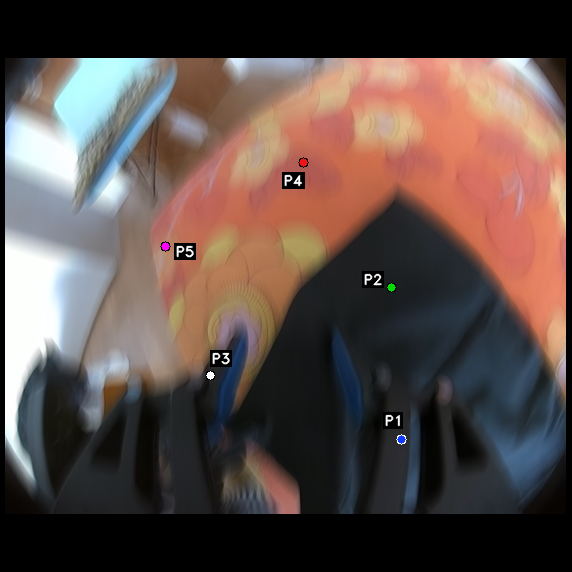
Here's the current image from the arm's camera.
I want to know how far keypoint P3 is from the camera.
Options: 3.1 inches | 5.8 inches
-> 3.1 inches
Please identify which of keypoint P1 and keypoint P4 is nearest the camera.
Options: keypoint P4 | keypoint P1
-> keypoint P1
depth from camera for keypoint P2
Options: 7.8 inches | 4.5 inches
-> 4.5 inches
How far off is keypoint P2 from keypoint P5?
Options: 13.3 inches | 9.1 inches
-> 9.1 inches
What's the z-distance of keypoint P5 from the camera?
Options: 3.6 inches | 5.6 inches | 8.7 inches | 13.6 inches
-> 8.7 inches
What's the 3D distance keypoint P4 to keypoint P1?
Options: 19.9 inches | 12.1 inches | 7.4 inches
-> 7.4 inches
